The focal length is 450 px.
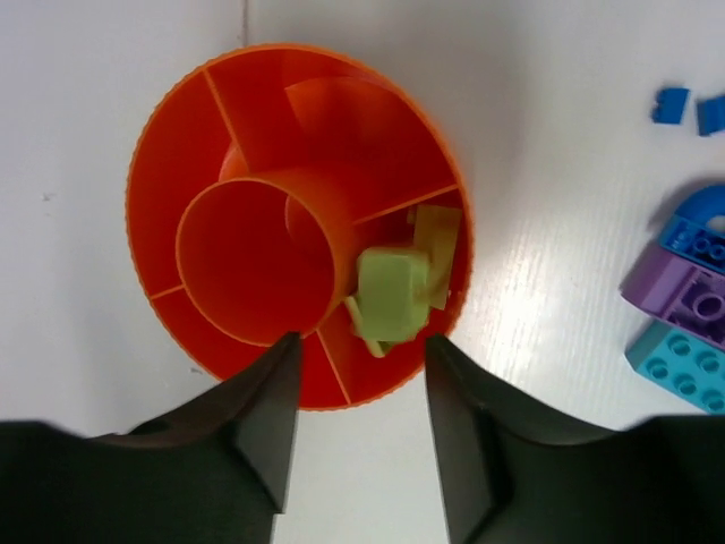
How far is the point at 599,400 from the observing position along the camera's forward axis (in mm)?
261

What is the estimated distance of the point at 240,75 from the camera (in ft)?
0.564

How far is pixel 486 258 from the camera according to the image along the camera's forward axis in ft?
0.827

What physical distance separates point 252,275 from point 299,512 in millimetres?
239

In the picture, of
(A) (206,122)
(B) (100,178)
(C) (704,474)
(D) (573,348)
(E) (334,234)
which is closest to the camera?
(C) (704,474)

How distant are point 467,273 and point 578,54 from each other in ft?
0.436

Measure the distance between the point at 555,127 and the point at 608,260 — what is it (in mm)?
76

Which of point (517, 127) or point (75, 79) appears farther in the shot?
point (75, 79)

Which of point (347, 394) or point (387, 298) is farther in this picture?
point (347, 394)

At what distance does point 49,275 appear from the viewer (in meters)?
0.327

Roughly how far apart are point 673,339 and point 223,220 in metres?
0.223

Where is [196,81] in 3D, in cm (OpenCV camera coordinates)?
(-6.5, -7.4, 16.6)

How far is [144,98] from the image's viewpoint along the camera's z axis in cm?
26.7

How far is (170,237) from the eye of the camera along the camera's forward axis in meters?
0.208

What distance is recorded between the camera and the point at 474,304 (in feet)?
0.858

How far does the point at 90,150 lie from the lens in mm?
287

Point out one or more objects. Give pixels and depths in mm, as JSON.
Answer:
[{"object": "tray", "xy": [153, 227], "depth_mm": 200}, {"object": "yellow-green brick", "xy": [393, 297], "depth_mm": 165}]

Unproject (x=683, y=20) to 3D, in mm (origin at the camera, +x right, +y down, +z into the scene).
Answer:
(141, -115, 199)
